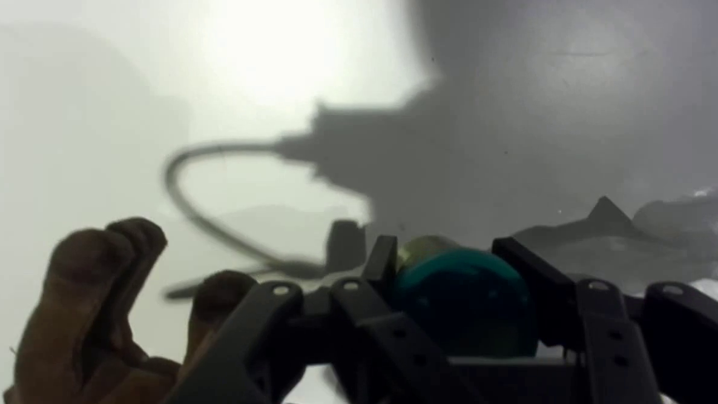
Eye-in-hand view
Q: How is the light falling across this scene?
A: It's uneven, with a bright glare near the top left and dark, soft-edged shadows elsewhere.
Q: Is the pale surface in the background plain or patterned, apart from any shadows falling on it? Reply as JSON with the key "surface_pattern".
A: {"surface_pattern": "plain"}
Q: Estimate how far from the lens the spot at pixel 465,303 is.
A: 0.142 meters
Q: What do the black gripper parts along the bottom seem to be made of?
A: They look like rigid black plastic held together with metal screws.
